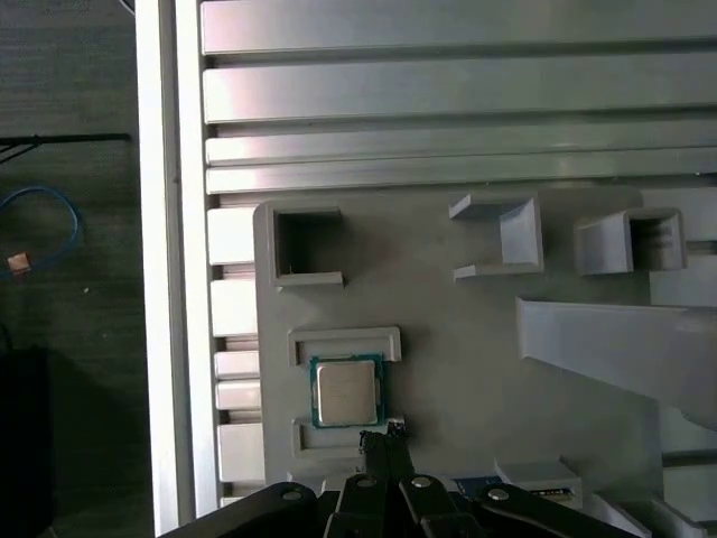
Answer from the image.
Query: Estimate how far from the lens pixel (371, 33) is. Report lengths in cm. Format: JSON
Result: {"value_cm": 25.3}
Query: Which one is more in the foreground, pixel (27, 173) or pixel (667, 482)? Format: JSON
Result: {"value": "pixel (667, 482)"}
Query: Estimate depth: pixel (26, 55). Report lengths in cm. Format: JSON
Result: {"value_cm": 110.6}
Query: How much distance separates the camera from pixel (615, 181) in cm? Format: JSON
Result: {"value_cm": 25.6}
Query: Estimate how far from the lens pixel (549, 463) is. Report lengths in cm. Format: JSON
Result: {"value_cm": 23.5}
